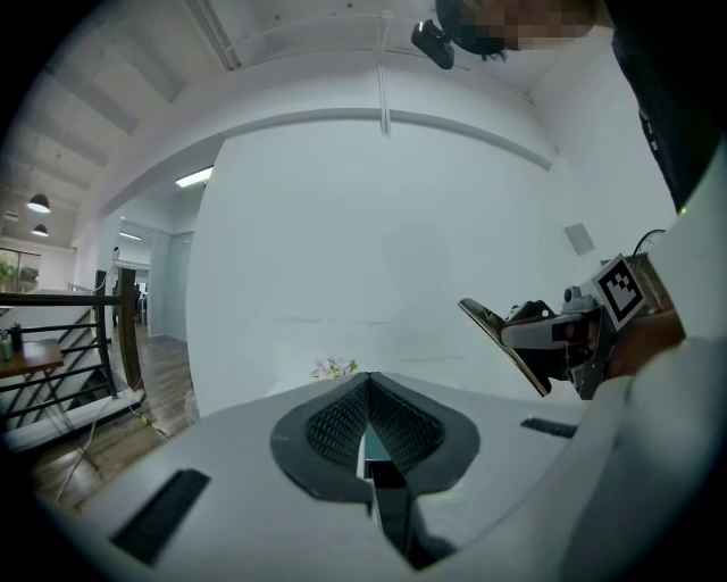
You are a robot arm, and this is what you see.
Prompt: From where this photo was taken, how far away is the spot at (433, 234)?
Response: Approx. 69.5cm

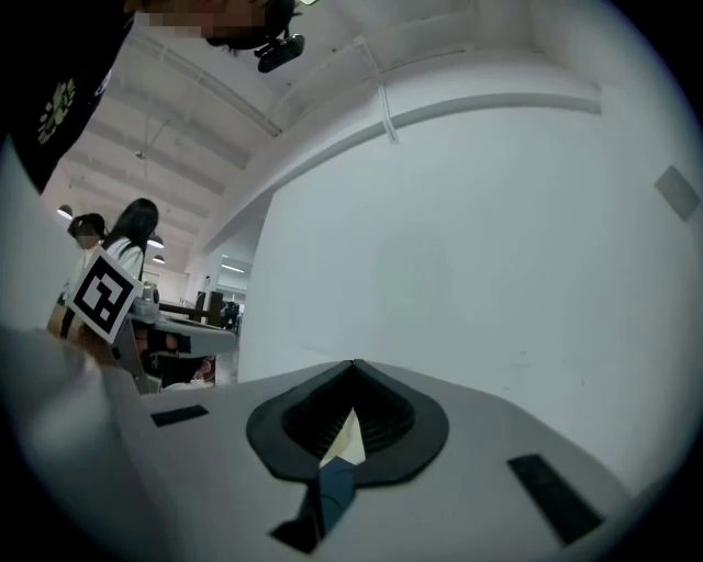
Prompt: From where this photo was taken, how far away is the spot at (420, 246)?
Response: Approx. 49.6cm

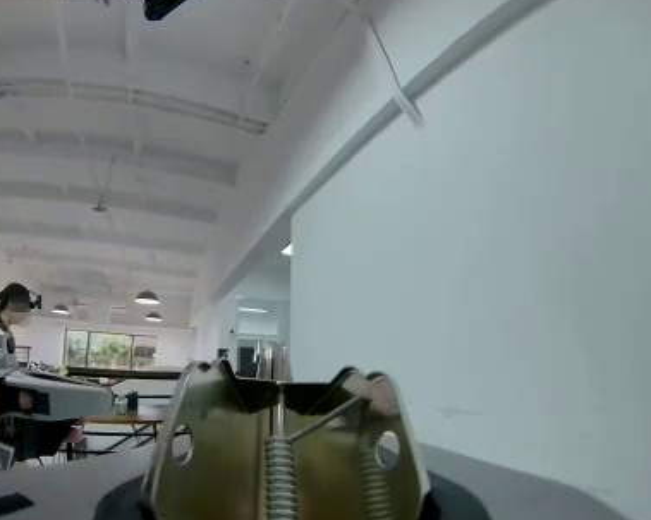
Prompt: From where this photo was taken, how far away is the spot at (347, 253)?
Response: Approx. 116.1cm

